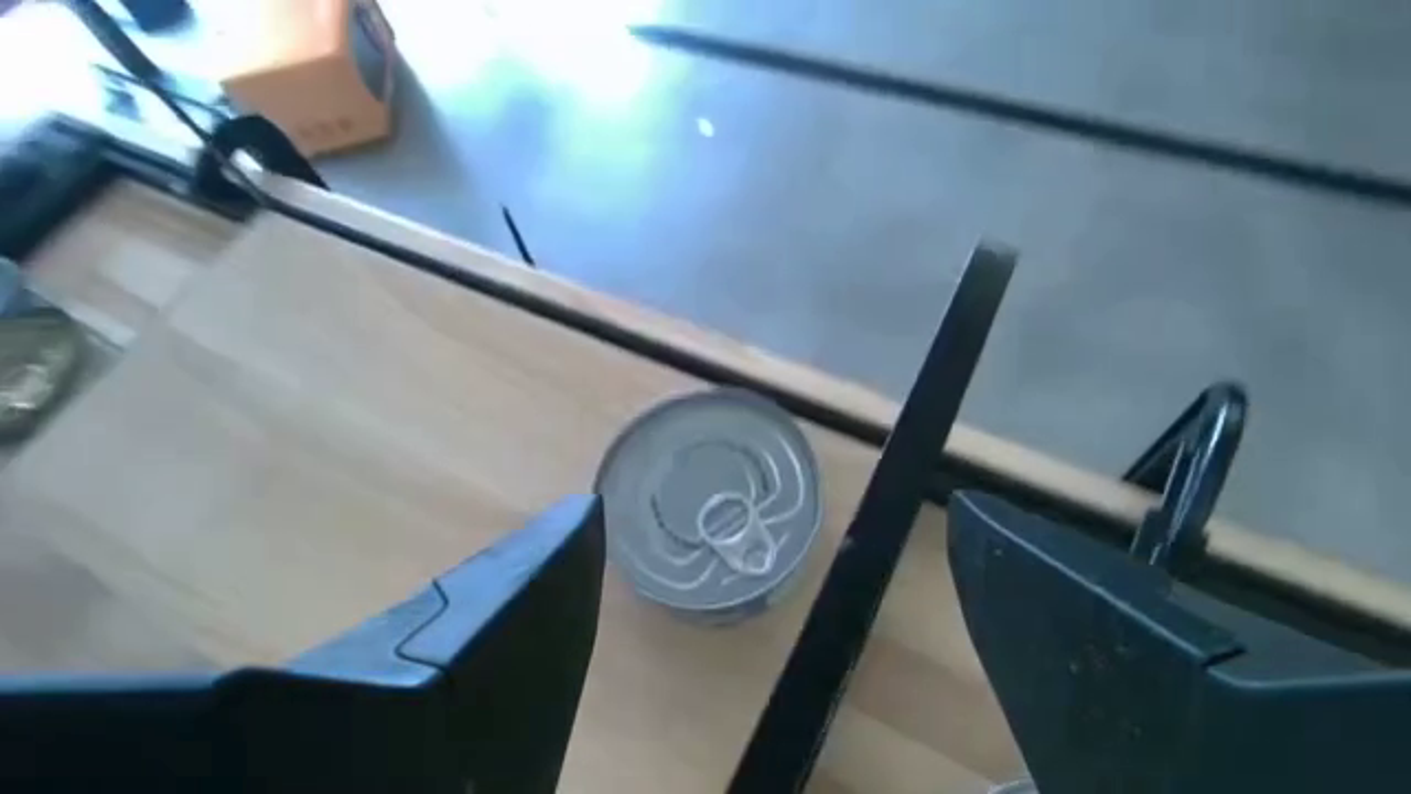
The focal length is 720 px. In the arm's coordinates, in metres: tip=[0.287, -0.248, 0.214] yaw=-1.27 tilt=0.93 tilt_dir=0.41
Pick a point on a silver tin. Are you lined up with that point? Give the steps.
Silver tin: at (708, 473)
Going straight down, the gripper lands at: (816, 707)
Offset right in the picture ~ -0.034 m
Offset up in the picture ~ 0.076 m
Picture right, in the arm's axes = (cos(yaw), sin(yaw)) = (cos(-1.27), sin(-1.27)) = (0.296, -0.955)
Picture up, in the arm's axes = (-sin(yaw), cos(yaw)) = (0.955, 0.296)
Move = offset right * picture right + offset up * picture up = -0.034 * (0.296, -0.955) + 0.076 * (0.955, 0.296) = (0.063, 0.055) m
Target = tip + move = (0.287, -0.248) + (0.063, 0.055) = (0.350, -0.193) m
Distance to move = sqrt(0.063**2 + 0.055**2) = 0.084 m
Lined up (within 0.02 m)? 0.084 >= 0.02, so no
